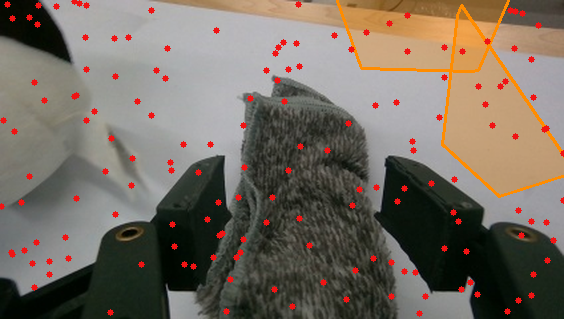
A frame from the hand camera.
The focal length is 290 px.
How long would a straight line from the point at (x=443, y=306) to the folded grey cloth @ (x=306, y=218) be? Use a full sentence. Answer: The 3D distance between the point at (x=443, y=306) and the folded grey cloth @ (x=306, y=218) comes to 9 cm.
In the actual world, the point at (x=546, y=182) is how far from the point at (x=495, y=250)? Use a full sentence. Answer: The distance of the point at (x=546, y=182) from the point at (x=495, y=250) is about 16 cm.
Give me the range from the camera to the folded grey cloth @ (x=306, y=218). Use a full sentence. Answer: The picture puts the folded grey cloth @ (x=306, y=218) at a depth of 13 cm.
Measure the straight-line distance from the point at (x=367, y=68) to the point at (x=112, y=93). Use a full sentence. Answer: Going straight from the point at (x=367, y=68) to the point at (x=112, y=93) covers 24 cm.
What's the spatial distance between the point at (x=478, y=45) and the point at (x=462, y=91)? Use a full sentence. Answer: As the crow flies, the point at (x=478, y=45) to the point at (x=462, y=91) is 9 cm.
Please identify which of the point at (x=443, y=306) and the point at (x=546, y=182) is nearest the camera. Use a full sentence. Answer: Of the point at (x=443, y=306) and the point at (x=546, y=182), the camera is closer to the point at (x=443, y=306).
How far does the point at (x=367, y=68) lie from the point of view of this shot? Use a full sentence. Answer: Seen from the camera, the point at (x=367, y=68) lies at a depth of 25 cm.
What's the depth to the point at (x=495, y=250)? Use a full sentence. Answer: The picture puts the point at (x=495, y=250) at a depth of 6 cm.
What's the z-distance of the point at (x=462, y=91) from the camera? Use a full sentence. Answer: Measured from the camera, the point at (x=462, y=91) is 22 cm away.
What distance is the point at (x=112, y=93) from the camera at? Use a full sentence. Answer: The camera's distance to the point at (x=112, y=93) comes out to 28 cm.
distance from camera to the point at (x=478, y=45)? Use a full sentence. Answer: The distance from the camera to the point at (x=478, y=45) is 28 cm.
